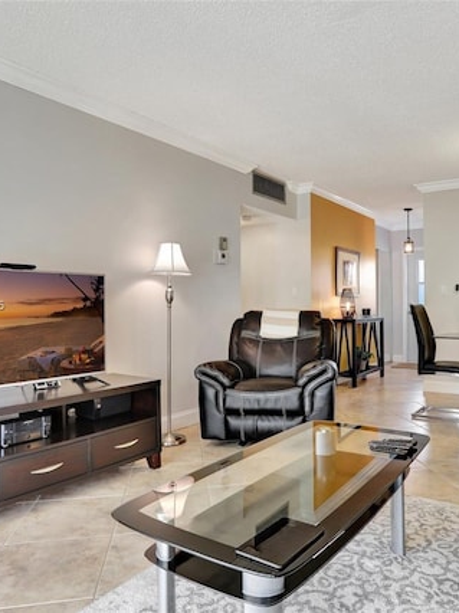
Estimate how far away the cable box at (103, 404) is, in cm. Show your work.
Endpoints: (75, 413), (131, 402)
Physical size ≈ 37.4 cm
Size in pixels = √((131 − 75)² + (413 − 402)²) = 57 px
Focal length ≈ 490 px
Depth = focal length × physical size / size in pixels = 490 × 37.4 / 57 = 321.5 cm
